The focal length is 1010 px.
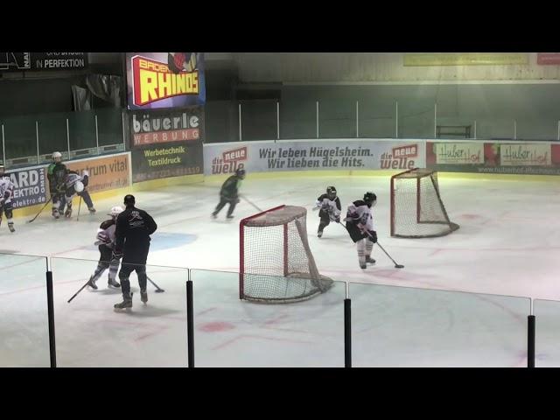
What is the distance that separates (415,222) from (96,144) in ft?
26.3

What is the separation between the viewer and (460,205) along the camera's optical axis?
787 inches

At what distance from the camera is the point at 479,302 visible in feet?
25.5

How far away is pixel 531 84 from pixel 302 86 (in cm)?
649

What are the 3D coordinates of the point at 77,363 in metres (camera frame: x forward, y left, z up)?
(8.63, 1.74, -1.32)

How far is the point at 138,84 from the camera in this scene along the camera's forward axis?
22031 millimetres

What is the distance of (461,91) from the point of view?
27641mm

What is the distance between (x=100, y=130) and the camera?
22.3m

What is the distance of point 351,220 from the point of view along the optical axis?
14.0m

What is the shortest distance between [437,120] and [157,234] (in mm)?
12258

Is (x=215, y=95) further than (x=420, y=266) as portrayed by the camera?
Yes

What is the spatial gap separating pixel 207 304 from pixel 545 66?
2037 cm

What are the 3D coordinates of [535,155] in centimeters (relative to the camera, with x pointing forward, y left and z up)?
(2350, -595, 128)

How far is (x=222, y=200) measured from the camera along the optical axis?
18.3m

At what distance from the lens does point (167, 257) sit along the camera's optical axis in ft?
50.2

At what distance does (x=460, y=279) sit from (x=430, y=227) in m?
3.70

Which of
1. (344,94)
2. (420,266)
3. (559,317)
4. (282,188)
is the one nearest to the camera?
(559,317)

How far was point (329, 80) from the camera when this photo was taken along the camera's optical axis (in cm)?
2911

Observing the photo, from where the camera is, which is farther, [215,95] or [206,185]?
[215,95]

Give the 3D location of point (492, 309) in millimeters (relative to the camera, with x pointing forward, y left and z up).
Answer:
(7754, -1634, -765)

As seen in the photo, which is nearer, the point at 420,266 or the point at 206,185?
the point at 420,266

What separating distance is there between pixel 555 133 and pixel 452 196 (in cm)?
602

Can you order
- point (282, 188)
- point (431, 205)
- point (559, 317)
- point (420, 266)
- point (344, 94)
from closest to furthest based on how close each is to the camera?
point (559, 317), point (420, 266), point (431, 205), point (282, 188), point (344, 94)
